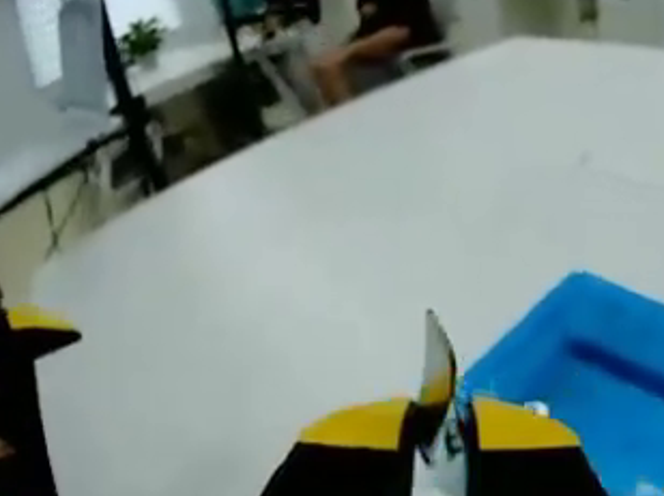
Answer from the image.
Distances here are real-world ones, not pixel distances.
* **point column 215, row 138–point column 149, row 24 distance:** 94.0 centimeters
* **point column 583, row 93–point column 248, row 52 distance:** 159.5 centimeters
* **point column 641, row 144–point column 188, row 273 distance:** 53.7 centimeters
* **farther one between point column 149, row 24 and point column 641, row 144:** point column 149, row 24
